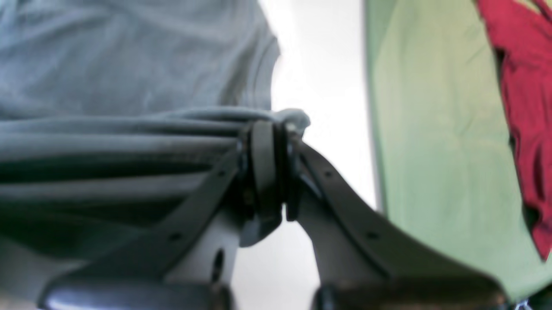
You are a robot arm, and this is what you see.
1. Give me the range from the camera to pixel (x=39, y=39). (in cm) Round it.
Roughly 22 cm.
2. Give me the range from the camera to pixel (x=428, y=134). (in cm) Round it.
Roughly 32 cm.
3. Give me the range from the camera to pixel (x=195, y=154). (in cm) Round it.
Roughly 18 cm.
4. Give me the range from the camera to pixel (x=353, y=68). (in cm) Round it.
Roughly 31 cm.
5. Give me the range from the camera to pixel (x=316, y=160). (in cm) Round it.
Roughly 9 cm.
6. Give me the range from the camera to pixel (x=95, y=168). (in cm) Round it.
Roughly 18 cm.
